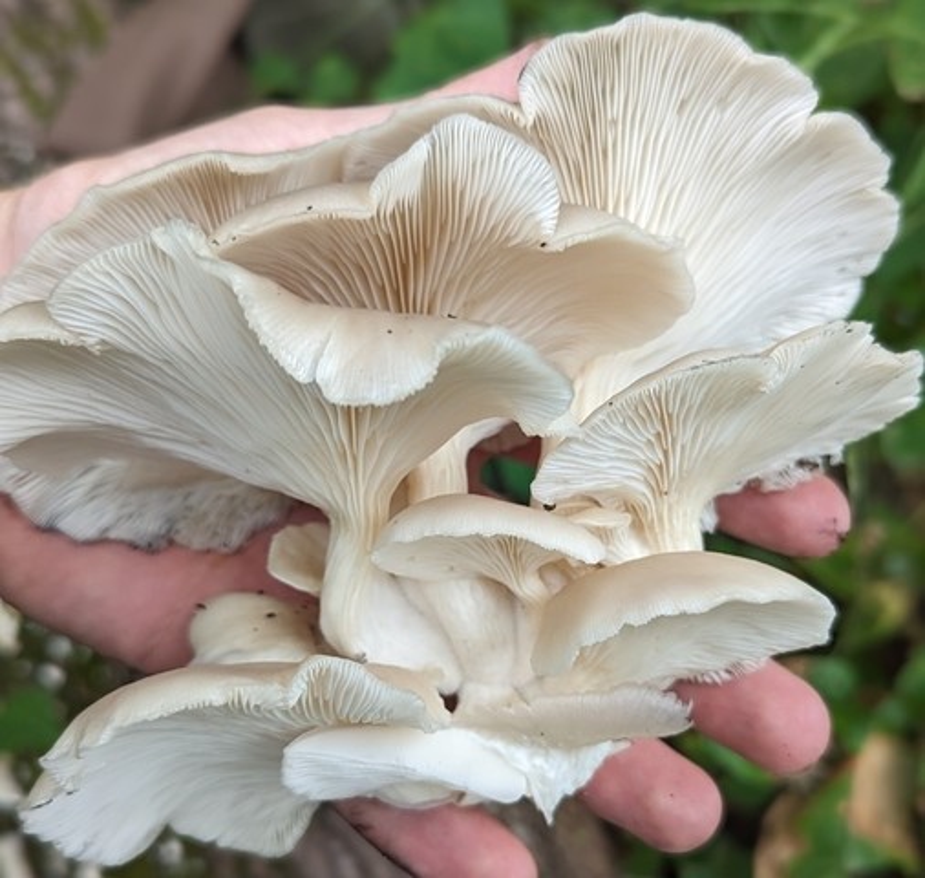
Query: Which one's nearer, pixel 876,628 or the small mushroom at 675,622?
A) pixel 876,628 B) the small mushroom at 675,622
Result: B
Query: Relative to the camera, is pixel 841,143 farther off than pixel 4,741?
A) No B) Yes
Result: A
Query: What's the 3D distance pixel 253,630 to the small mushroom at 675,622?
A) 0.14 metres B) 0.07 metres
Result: B
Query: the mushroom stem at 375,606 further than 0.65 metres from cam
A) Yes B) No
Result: B
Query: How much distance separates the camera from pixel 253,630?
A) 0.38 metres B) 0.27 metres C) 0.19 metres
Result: B
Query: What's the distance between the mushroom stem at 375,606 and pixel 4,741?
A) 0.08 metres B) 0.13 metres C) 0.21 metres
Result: A
